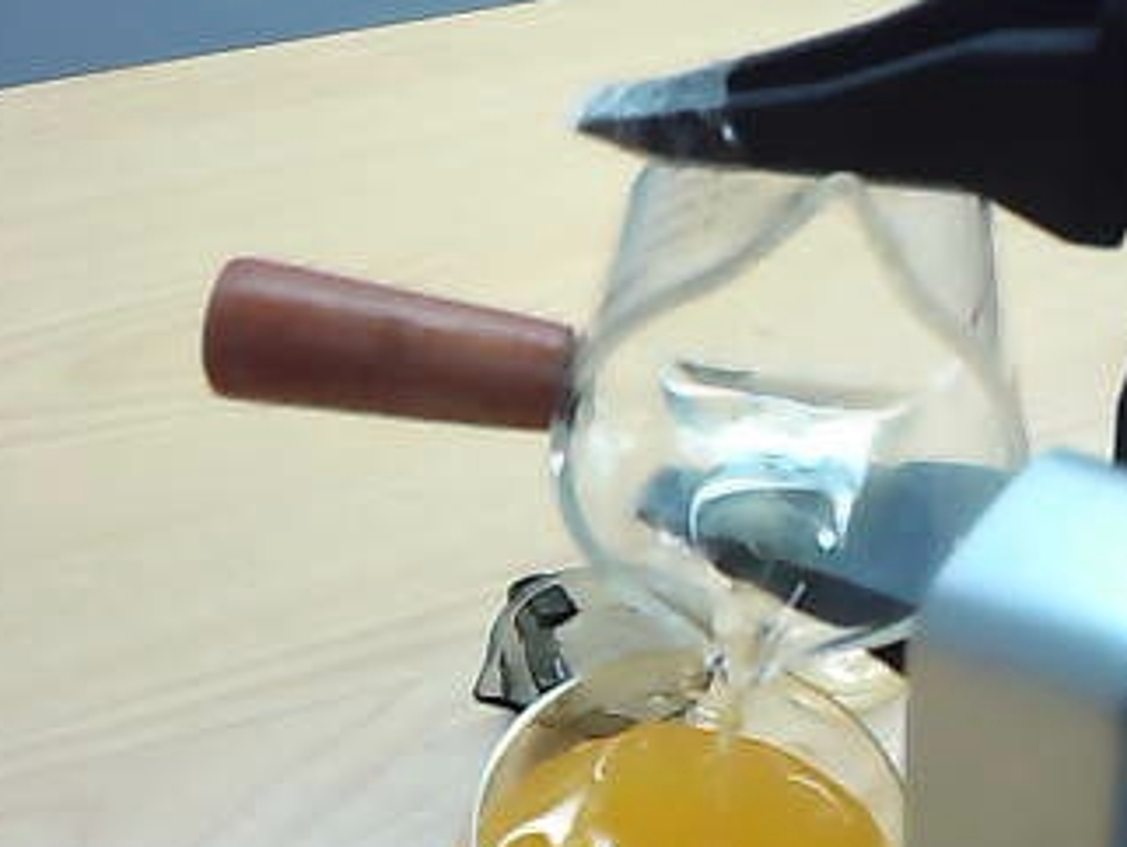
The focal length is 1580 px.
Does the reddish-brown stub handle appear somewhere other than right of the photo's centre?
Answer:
Yes
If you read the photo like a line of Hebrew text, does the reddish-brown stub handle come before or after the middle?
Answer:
After
